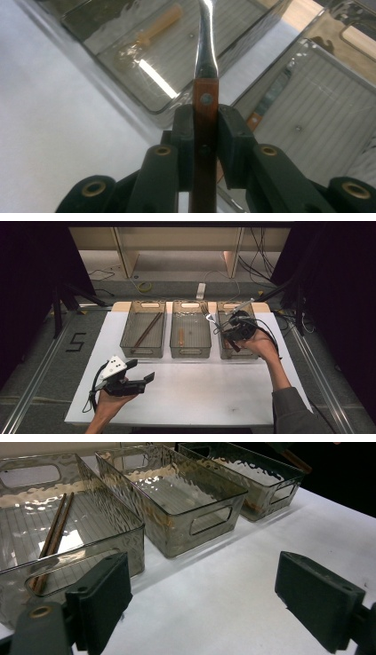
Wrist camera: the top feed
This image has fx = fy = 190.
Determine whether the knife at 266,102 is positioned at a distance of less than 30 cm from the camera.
yep
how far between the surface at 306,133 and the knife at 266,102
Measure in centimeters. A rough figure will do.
around 6 cm
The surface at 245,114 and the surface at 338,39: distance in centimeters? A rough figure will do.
around 17 cm
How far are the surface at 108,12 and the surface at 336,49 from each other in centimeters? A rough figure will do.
around 31 cm
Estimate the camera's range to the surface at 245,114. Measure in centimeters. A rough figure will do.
around 25 cm
